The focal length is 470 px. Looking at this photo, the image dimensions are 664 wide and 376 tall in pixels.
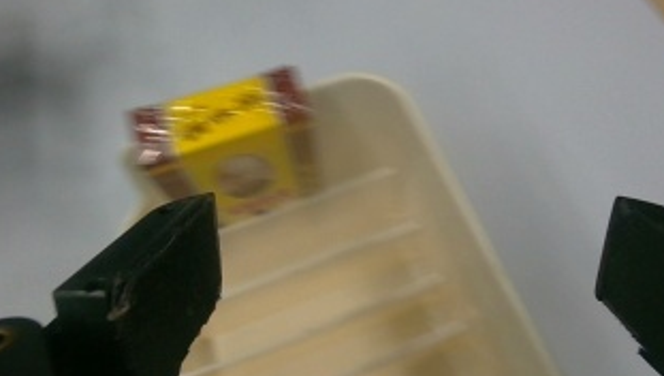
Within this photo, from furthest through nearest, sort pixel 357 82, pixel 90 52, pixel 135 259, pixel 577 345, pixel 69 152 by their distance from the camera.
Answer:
pixel 90 52 → pixel 69 152 → pixel 577 345 → pixel 357 82 → pixel 135 259

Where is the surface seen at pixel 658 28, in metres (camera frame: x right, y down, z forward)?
(0.246, -0.120, 0.333)

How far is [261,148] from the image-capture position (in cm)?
16.8

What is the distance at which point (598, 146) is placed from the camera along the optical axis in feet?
0.957

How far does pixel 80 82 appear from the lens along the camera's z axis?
33.5 cm

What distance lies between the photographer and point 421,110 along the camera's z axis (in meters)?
0.311

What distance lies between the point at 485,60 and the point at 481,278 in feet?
0.679

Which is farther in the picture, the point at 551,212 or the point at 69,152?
the point at 69,152

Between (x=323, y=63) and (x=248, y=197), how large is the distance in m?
0.170

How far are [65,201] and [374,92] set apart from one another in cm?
20.8

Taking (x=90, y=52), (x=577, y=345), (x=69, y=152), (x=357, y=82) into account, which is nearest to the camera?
(x=357, y=82)

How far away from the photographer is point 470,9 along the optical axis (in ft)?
1.148

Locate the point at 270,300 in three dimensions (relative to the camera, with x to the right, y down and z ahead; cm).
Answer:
(-3.2, 5.9, 24.6)

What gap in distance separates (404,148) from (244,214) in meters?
0.076

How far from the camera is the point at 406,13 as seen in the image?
13.81 inches

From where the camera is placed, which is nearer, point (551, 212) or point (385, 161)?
point (385, 161)

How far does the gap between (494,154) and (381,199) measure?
112mm

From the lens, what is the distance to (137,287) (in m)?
0.066

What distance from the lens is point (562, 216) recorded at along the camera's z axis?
0.271m

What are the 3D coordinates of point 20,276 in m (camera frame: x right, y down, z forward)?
(-0.177, 0.051, 0.273)

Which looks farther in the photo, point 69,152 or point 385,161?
point 69,152

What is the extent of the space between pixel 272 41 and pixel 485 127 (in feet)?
0.541

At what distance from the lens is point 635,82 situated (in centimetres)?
31.2
